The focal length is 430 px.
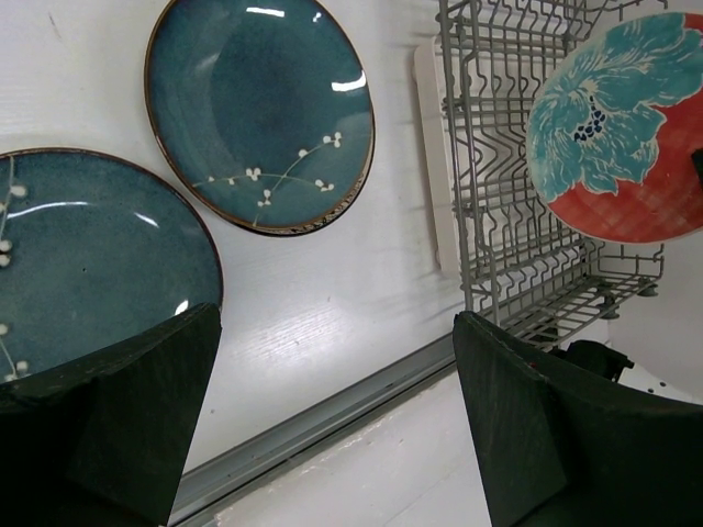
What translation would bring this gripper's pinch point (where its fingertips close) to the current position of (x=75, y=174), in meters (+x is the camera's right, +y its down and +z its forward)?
(-0.191, -0.083, 0.156)

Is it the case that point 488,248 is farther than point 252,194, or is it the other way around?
point 488,248

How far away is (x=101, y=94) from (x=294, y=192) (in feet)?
0.561

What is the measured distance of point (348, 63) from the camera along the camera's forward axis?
41.7cm

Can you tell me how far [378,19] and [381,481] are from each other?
54.6 centimetres

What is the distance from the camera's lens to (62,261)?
1.033 feet

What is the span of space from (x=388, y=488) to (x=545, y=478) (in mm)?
524

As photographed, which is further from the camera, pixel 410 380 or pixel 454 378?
pixel 454 378

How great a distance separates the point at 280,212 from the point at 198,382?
27.6 cm

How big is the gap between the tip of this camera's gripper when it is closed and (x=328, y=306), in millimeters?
323

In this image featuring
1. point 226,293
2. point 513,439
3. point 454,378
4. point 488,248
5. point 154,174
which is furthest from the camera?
point 454,378

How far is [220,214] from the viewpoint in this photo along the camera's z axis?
356 millimetres

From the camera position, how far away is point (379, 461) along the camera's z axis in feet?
1.734

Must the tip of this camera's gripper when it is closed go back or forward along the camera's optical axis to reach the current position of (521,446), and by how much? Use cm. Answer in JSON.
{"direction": "back", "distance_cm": 5.9}

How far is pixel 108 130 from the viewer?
0.333 m

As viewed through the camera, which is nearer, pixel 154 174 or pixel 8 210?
pixel 8 210

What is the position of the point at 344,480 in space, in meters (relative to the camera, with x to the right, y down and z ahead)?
(-0.008, 0.247, 0.497)

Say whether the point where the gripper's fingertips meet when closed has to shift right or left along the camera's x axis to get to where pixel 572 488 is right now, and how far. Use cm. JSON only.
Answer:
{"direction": "right", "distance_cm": 4.2}

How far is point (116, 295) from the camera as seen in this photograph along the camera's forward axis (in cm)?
33.8

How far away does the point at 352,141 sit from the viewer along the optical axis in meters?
0.435

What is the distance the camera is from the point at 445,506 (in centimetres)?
62.2

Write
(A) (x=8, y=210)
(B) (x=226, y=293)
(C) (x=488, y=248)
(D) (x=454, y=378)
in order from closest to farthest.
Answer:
(A) (x=8, y=210) < (B) (x=226, y=293) < (C) (x=488, y=248) < (D) (x=454, y=378)

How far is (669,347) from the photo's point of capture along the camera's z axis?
78.4 cm

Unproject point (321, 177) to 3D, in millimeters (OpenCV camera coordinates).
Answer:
(-30, -88, 422)

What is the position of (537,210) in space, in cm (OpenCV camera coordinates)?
(26.5, -8.1, 61.1)

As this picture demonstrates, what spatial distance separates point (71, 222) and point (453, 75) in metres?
0.403

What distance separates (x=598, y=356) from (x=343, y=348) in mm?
357
